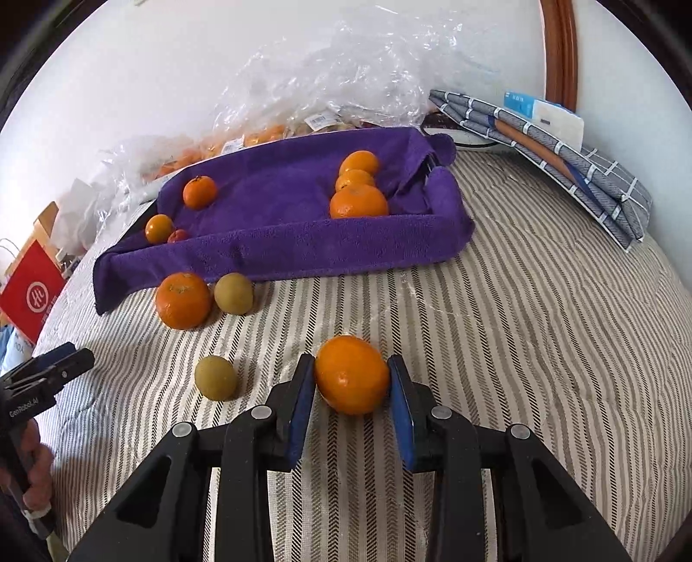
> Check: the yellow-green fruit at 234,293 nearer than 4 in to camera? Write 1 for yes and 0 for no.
0
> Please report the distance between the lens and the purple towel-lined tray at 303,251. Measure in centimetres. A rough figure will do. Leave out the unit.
16
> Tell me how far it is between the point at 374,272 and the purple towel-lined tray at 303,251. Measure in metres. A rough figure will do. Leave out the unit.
0.05
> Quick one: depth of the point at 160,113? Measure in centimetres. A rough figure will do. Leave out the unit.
36
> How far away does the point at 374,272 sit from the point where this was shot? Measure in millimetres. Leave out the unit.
171
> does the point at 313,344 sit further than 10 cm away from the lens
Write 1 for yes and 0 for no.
1
